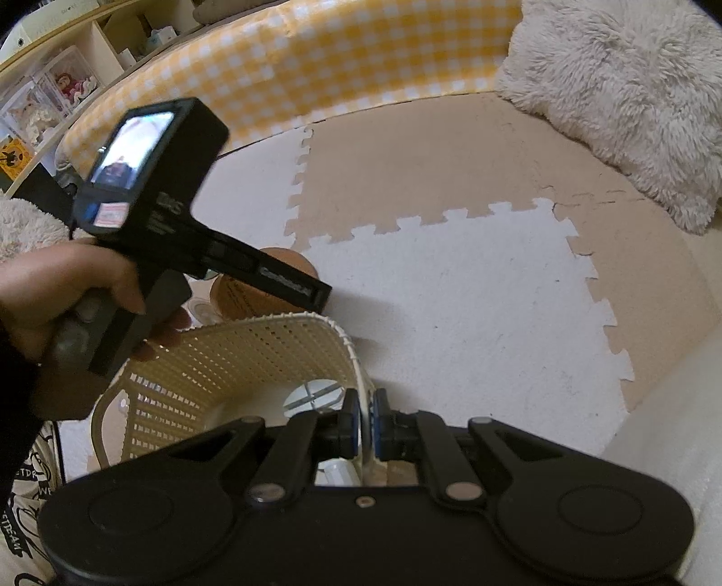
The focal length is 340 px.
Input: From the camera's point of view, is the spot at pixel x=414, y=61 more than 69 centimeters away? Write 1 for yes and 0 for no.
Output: 0
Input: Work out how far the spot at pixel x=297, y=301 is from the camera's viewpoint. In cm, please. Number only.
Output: 20.1
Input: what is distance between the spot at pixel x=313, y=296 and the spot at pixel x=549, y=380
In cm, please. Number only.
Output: 17.7
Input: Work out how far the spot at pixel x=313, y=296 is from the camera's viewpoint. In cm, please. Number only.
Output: 20.8
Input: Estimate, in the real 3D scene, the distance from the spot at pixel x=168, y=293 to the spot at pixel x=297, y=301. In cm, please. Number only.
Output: 8.1
